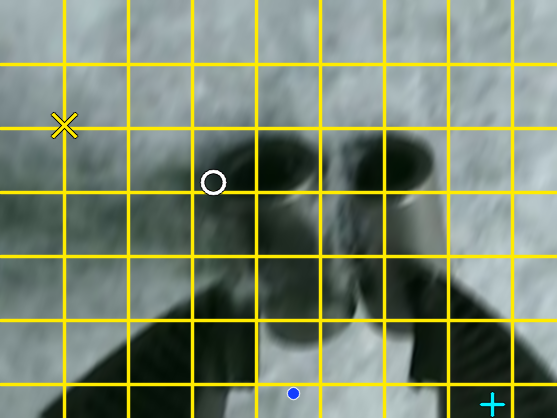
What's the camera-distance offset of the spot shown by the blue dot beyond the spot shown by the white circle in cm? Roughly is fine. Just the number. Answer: 4
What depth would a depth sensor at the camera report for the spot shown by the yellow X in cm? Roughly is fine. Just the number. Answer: 11
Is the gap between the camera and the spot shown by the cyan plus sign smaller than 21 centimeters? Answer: Yes.
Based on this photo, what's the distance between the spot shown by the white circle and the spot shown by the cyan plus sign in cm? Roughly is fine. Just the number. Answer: 5
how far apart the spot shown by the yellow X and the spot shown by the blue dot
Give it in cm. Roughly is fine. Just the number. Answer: 8
